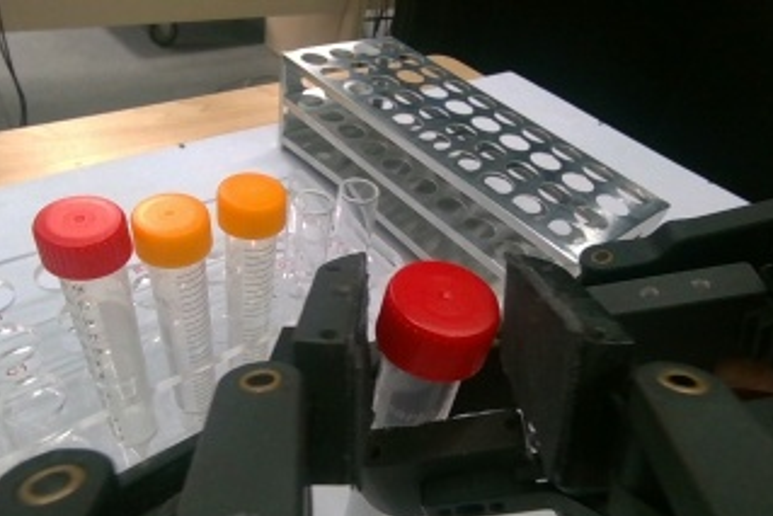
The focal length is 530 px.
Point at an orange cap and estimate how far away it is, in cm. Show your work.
Location: (170, 219)
Edge pixels: (134, 231), (209, 231)
Apparent size = 209 - 134 = 75 px
Physical size ≈ 1.9 cm
Distance from the camera = focal length * physical size / apparent size = 530 * 1.9 / 75 = 13.4 cm
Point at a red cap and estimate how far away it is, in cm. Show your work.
Location: (437, 320)
Edge pixels: (382, 302), (493, 339)
Apparent size = sqrt((493 - 382)^2 + (339 - 302)^2) = 117 px
Physical size ≈ 2.2 cm
Distance from the camera = focal length * physical size / apparent size = 530 * 2.2 / 117 = 10.0 cm
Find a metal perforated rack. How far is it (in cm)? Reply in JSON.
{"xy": [502, 187], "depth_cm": 27.3}
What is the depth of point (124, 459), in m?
0.190
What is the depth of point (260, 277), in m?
0.172
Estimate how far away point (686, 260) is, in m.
0.121
